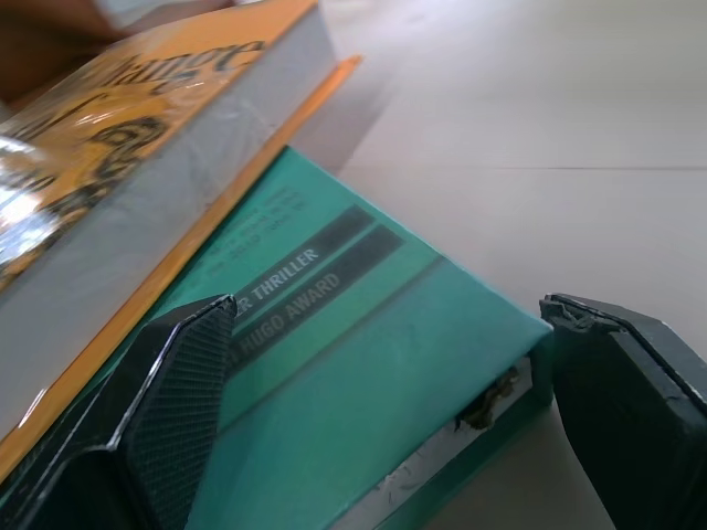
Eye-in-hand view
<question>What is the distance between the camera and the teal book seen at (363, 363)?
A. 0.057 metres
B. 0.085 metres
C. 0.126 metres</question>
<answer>B. 0.085 metres</answer>
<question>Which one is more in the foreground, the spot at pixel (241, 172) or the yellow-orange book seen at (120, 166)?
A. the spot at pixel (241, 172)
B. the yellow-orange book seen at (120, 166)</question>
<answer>B. the yellow-orange book seen at (120, 166)</answer>
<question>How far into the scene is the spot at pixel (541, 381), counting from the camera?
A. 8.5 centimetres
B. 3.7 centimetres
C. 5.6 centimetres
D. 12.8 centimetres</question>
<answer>A. 8.5 centimetres</answer>
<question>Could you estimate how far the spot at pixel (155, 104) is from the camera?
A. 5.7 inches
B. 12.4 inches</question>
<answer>A. 5.7 inches</answer>
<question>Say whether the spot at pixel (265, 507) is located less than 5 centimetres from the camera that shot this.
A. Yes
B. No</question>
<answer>B. No</answer>
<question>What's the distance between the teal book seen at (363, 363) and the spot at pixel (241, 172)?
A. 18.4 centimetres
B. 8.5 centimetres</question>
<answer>B. 8.5 centimetres</answer>
